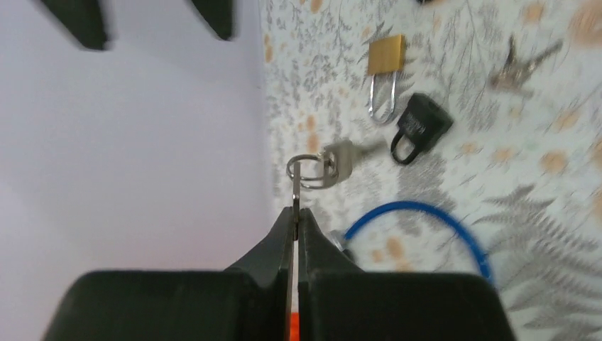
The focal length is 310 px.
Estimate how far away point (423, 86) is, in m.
0.376
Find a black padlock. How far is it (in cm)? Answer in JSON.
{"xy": [425, 122], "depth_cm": 34.3}
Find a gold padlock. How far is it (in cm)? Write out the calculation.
Pixel: (387, 49)
Edge pixels: (382, 124), (387, 38)
Apparent size = sqrt((387 - 382)^2 + (124 - 38)^2) = 86 px
Actual size ≈ 11.3 cm
Depth = focal length * actual size / apparent size = 310 * 11.3 / 86 = 40.7 cm
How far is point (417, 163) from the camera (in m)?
0.386
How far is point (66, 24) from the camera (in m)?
0.093
